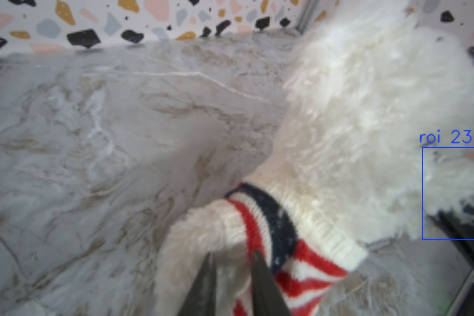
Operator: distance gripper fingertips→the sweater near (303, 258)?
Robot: About 39 mm.
